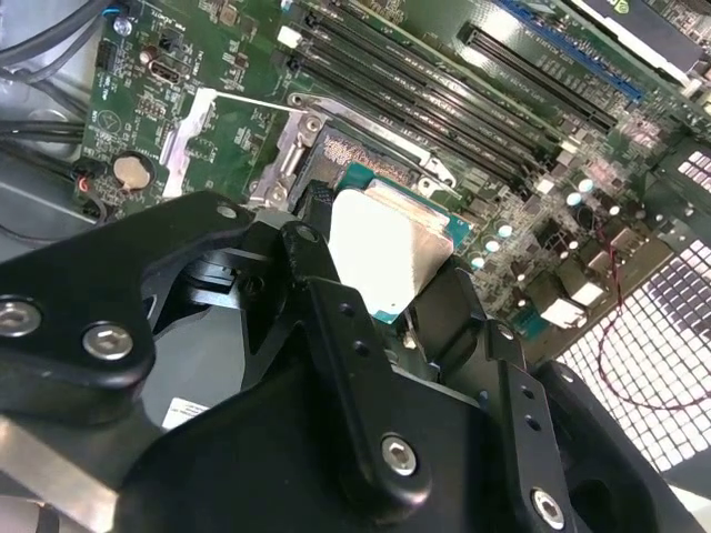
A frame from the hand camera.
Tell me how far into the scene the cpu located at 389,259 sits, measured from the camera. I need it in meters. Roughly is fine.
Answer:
Estimated at 0.15 meters.
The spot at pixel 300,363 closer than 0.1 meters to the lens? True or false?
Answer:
true
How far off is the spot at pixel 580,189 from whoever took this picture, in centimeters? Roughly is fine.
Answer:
24 centimeters from the camera.
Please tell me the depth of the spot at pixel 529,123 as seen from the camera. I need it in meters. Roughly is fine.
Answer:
The spot at pixel 529,123 sits about 0.22 meters away.
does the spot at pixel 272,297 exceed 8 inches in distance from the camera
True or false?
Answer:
false
